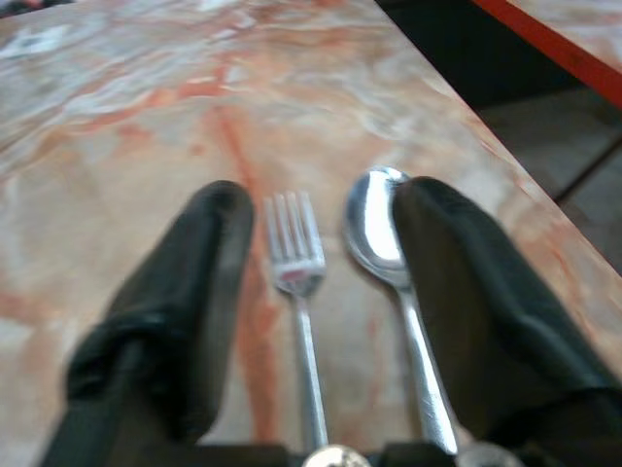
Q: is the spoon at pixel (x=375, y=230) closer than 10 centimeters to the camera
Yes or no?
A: no
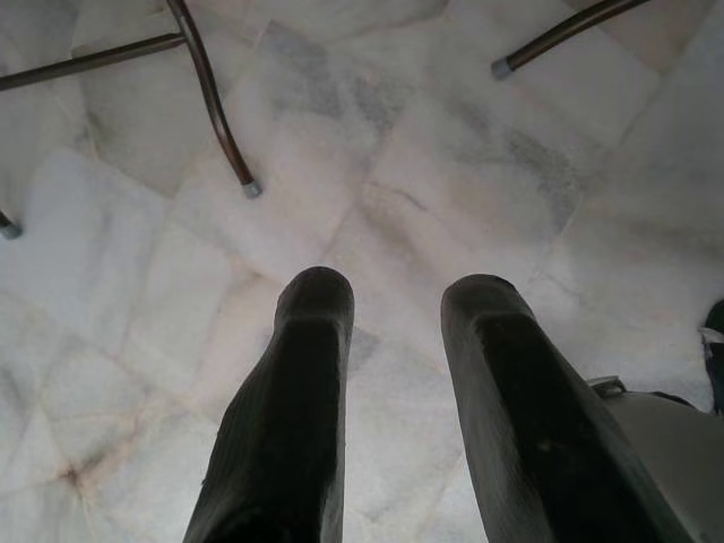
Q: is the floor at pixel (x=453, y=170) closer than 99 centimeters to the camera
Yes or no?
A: yes
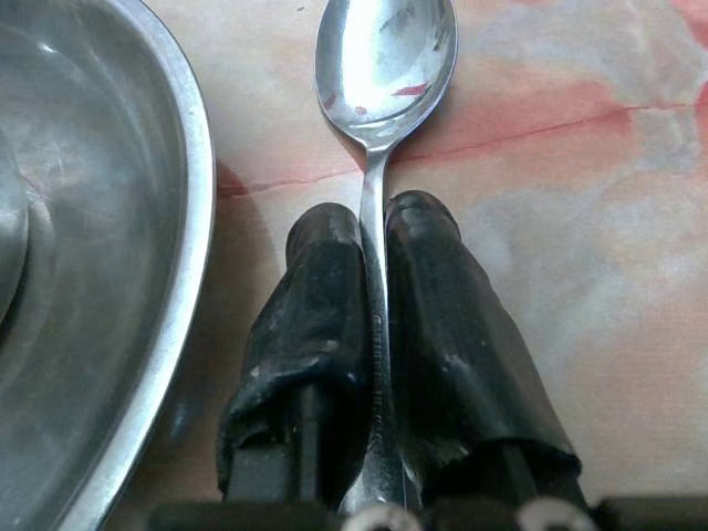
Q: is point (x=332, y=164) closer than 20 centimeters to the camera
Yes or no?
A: yes
